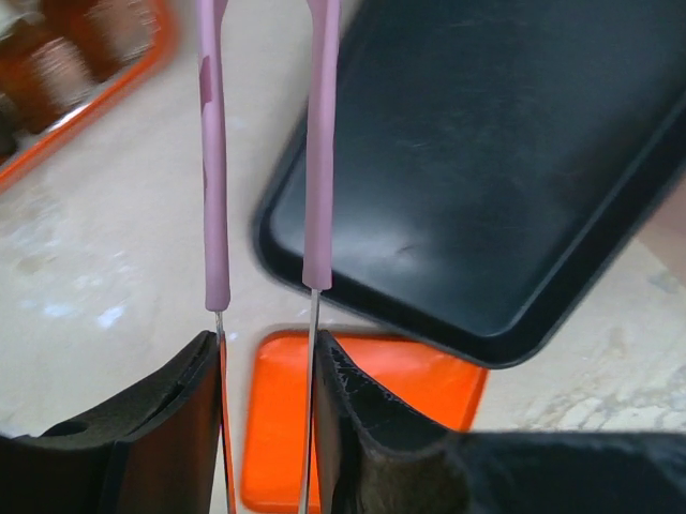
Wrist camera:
From the camera's perspective, does the orange box at (x=431, y=379) sit right or left of the hand?
right
Horizontally in the frame, is the hand to the right or left of the black tray at (x=533, y=109)?
left
Does 4 cm of forward motion undershoot the orange box at (x=431, y=379), in terms of where the gripper's fingertips end up? Reply YES or NO.
YES
